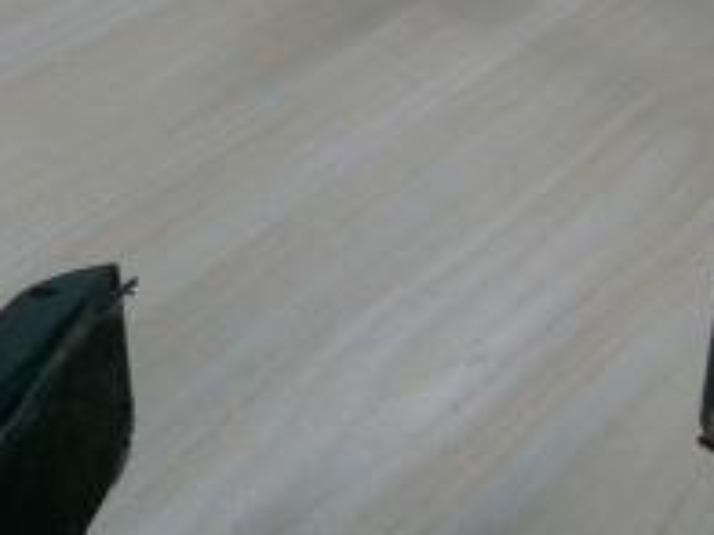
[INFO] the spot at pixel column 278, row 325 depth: 15 cm
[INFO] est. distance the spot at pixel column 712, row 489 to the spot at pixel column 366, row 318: 7 cm
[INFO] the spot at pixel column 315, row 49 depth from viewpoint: 20 cm
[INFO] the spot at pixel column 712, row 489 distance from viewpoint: 13 cm
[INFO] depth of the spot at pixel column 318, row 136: 18 cm
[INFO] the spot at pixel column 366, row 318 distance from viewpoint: 15 cm
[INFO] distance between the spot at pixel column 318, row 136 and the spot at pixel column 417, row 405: 7 cm
